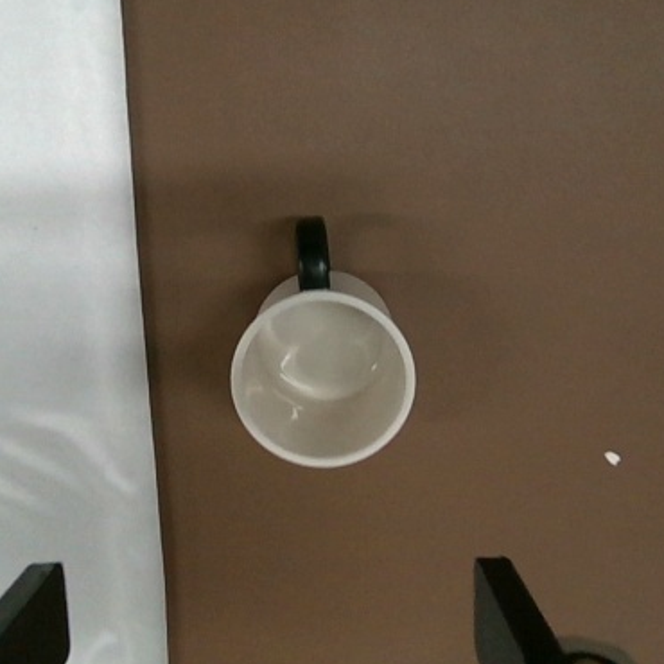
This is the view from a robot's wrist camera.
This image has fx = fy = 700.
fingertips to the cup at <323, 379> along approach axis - 28.0 centimetres
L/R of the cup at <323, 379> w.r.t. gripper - right
